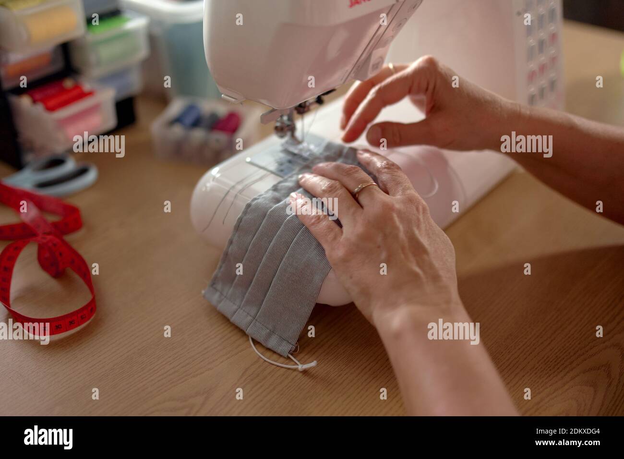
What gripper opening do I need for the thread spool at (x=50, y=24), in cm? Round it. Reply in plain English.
Probably around 3 centimetres.
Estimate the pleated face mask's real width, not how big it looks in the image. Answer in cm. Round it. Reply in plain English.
Around 8 centimetres, I'd say.
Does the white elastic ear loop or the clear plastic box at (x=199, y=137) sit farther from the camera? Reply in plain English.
It would be the clear plastic box.
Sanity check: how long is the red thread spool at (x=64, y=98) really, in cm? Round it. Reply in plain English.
Probably 5 centimetres.
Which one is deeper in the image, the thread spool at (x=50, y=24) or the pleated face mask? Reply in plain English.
Farther: the thread spool
